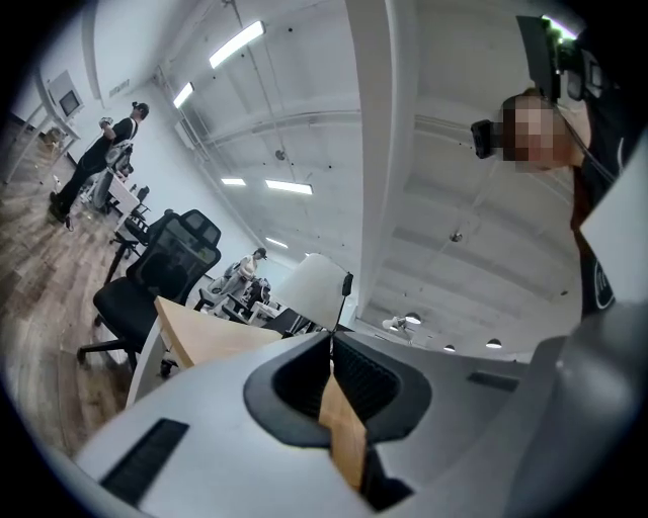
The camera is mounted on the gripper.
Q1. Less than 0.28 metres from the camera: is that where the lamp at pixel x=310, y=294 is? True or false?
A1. false

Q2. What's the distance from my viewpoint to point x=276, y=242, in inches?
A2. 267.5 inches

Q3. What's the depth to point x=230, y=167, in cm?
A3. 435.0 centimetres

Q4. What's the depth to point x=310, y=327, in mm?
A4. 1129 millimetres

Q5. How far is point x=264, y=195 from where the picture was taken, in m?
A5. 4.988 metres

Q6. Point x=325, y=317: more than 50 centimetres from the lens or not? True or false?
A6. false

